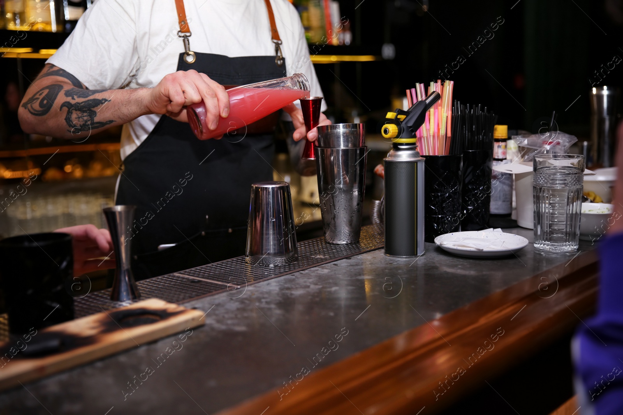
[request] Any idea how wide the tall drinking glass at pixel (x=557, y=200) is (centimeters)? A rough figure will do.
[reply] About 8 cm.
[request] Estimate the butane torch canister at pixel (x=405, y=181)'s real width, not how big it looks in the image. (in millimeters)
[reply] About 61 mm.
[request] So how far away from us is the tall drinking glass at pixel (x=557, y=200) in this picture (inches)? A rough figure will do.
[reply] About 54 in.
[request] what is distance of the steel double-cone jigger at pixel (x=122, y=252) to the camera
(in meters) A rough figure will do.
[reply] About 1.13 m.
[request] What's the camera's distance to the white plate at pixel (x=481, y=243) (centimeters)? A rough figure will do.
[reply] About 137 cm.
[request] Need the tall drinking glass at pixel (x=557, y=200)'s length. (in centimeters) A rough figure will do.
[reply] About 16 cm.
